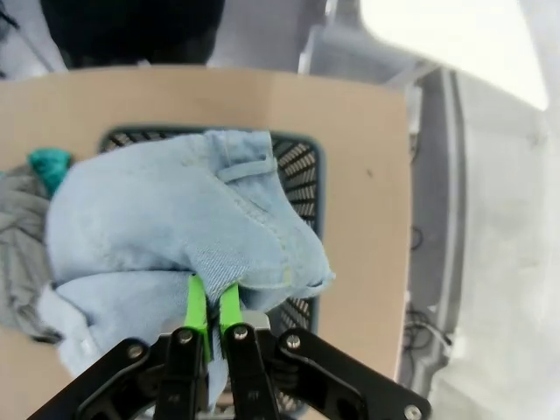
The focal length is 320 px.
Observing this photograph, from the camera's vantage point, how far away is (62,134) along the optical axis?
0.354 m

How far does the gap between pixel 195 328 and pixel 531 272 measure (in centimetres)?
149.3

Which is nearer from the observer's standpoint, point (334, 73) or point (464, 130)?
point (334, 73)

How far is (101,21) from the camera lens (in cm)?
36.7

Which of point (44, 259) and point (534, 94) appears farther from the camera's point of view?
point (534, 94)

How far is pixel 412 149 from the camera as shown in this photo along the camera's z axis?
4.789 feet

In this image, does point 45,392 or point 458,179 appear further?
point 458,179

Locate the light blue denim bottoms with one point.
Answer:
(175,228)

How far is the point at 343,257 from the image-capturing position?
1.438ft

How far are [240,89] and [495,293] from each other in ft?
4.940

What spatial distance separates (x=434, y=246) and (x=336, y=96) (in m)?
1.335

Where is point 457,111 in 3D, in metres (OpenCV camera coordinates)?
(0.982, -0.576, 1.502)

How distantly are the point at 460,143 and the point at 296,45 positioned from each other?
100.4 cm

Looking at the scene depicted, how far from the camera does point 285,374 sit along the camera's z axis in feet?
0.320

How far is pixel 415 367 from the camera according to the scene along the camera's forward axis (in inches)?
60.20

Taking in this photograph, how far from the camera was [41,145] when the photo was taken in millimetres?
346

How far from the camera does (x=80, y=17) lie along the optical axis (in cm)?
34.1

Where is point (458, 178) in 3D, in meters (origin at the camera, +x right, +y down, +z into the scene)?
(0.956, -0.197, 1.502)
